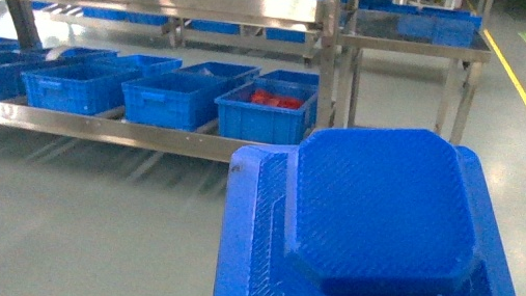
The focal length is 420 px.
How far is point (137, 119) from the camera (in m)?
1.790
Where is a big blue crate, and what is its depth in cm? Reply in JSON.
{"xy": [82, 88], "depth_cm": 172.8}
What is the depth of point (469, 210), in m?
0.062
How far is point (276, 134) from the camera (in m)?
1.658
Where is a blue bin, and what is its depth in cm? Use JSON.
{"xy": [356, 211], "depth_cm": 6.3}
